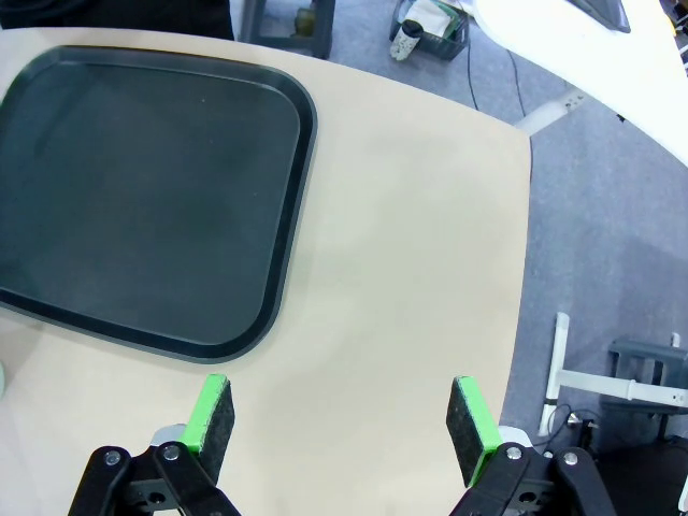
The spot at pixel <617, 369> sits 140cm from the camera.
As for the spot at pixel <461, 310> and the spot at pixel <567, 358>, the farther away is the spot at pixel <567, 358>.
In the real scene, the spot at pixel <599, 349> and the spot at pixel <67, 182> are separated by 182cm, point to point.
The range from the camera to the spot at pixel <599, 349> is 141cm.
